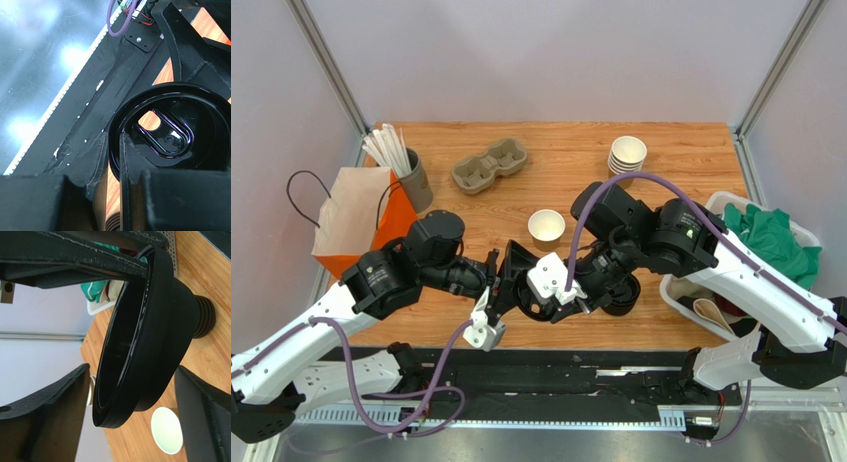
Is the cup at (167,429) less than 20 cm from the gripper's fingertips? no
